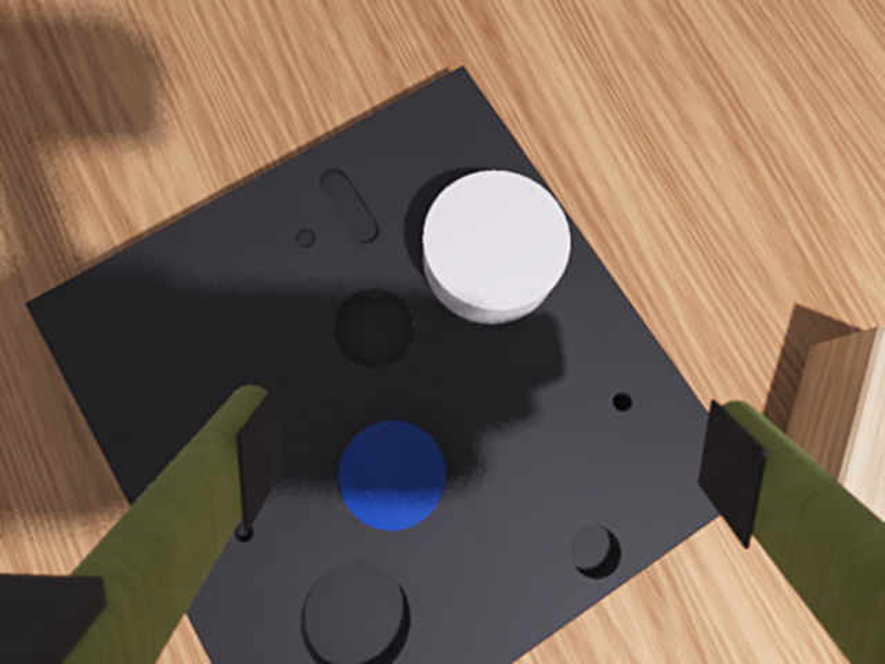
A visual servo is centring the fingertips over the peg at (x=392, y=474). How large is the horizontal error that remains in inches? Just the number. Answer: 1.1
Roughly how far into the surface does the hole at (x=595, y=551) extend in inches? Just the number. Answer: 0.3
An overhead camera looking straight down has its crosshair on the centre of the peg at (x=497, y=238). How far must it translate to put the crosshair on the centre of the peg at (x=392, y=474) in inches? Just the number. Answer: 3.6
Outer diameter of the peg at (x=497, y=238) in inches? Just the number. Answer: 2.1
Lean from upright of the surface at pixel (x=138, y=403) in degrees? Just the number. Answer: 90
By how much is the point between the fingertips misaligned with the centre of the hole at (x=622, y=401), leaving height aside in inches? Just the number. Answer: 2.5
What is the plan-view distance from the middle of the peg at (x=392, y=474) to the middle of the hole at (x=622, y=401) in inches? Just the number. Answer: 3.6
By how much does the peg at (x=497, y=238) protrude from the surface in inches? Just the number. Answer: 0.9
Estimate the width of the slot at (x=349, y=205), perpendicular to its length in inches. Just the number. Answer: 0.5
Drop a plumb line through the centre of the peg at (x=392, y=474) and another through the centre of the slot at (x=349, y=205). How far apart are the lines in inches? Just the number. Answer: 4.2
